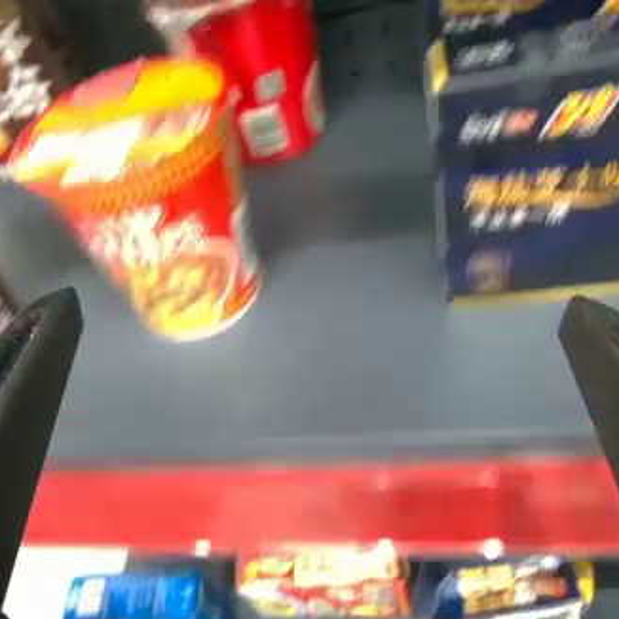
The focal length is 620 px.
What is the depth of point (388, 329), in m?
0.28
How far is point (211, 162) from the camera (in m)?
0.25
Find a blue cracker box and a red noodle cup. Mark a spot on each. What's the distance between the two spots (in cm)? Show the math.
Blue cracker box: at (143, 616), depth ≈ 56.5 cm
Red noodle cup: at (126, 152), depth ≈ 23.5 cm
Offset across the image ≈ 32.6 cm
Depth offset = 56.5 − 23.5 = 33.0 cm
Total distance = √(offset across the image² + depth offset²) = √(32.6² + 33.0²) = 46.4 cm
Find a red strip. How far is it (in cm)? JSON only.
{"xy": [540, 504], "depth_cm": 23.3}
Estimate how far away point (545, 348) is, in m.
0.26
